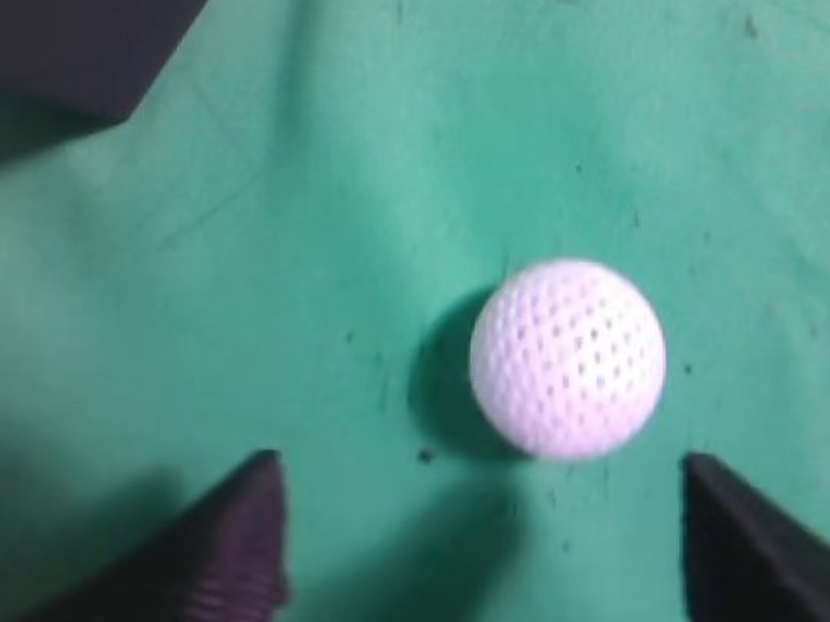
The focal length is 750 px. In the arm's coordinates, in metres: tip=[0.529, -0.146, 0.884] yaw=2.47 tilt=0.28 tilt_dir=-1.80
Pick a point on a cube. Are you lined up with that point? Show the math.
Cube: at (96, 16)
Where the gripper would land: (491, 388)
Offset right in the picture ≈ -0.076 m
Offset up in the picture ≈ 0.071 m
Picture right, in the arm's axes = (cos(yaw), sin(yaw)) = (cos(2.47), sin(2.47)) = (-0.783, 0.622)
Picture up, in the arm's axes = (-sin(yaw), cos(yaw)) = (-0.622, -0.783)
Move = offset right * picture right + offset up * picture up = -0.076 * (-0.783, 0.622) + 0.071 * (-0.622, -0.783) = (0.015, -0.103) m
Target = tip + move = (0.529, -0.146) + (0.015, -0.103) = (0.544, -0.249) m
Distance to move = sqrt(0.015^2 + (-0.103)^2) = 0.104 m
Lined up (within 0.02 m)? 0.104 >= 0.02, so no
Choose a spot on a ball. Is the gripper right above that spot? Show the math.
Ball: at (567, 355)
Where the gripper would land: (491, 388)
Offset right in the picture ≈ 0.014 m
Offset up in the picture ≈ 0.008 m
Picture right, in the arm's axes = (cos(yaw), sin(yaw)) = (cos(2.47), sin(2.47)) = (-0.783, 0.622)
Picture up, in the arm's axes = (-sin(yaw), cos(yaw)) = (-0.622, -0.783)
Move = offset right * picture right + offset up * picture up = 0.014 * (-0.783, 0.622) + 0.008 * (-0.622, -0.783) = (-0.016, 0.002) m
Target = tip + move = (0.529, -0.146) + (-0.016, 0.002) = (0.513, -0.144) m
Distance to move = sqrt((-0.016)^2 + 0.002^2) = 0.016 m
Lined up (within 0.02 m)? 0.016 < 0.02, so yes
